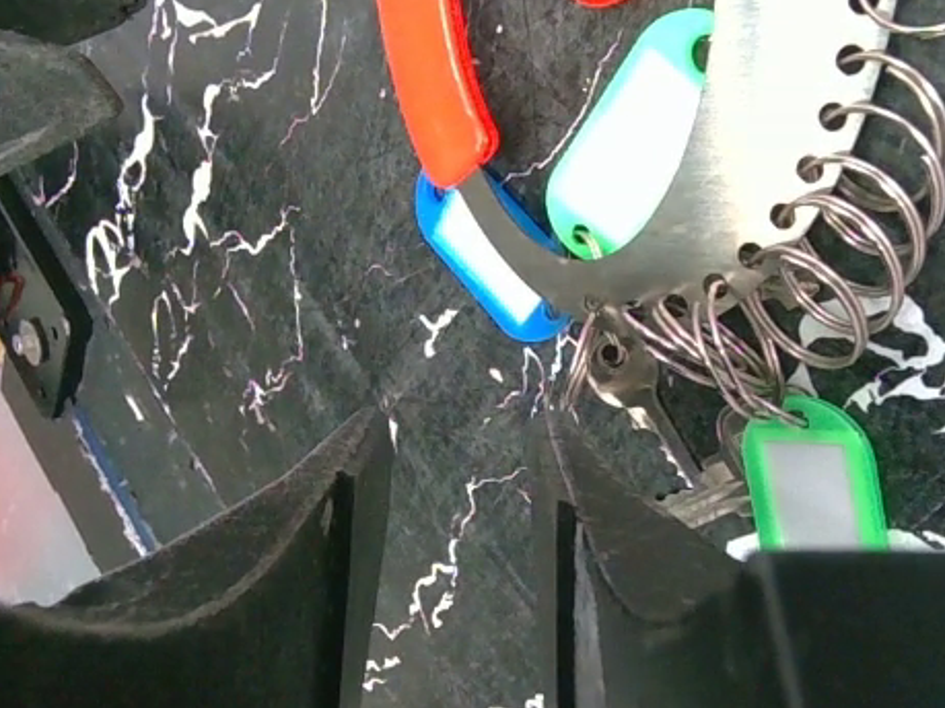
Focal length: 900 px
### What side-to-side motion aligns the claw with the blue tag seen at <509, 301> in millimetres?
right 10

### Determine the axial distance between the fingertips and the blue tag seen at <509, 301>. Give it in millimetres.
35

